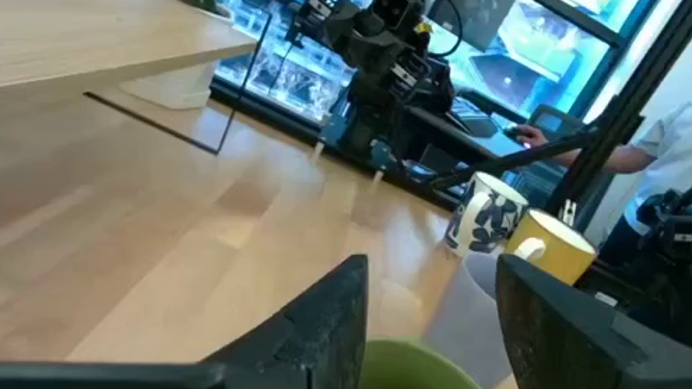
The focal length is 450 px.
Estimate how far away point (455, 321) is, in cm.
35.8
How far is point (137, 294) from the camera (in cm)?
30.9
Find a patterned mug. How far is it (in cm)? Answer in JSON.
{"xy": [491, 209], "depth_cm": 59.9}
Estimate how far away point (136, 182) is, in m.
0.422
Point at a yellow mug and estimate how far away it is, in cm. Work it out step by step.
Position in the image: (547, 242)
Opposite edges: (517, 227), (589, 265)
Size in pixels = sqrt((589 - 517)^2 + (265 - 227)^2) = 81 px
Real size ≈ 8.9 cm
Distance from the camera = focal length * real size / size in pixels = 450 * 8.9 / 81 = 49.4 cm
